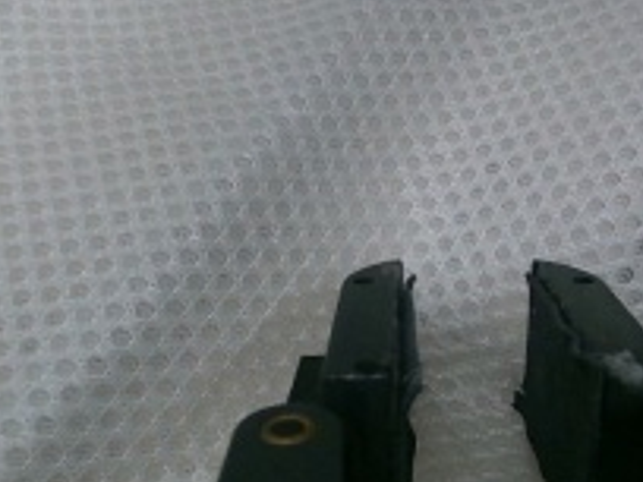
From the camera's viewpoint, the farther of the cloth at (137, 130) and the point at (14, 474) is the cloth at (137, 130).
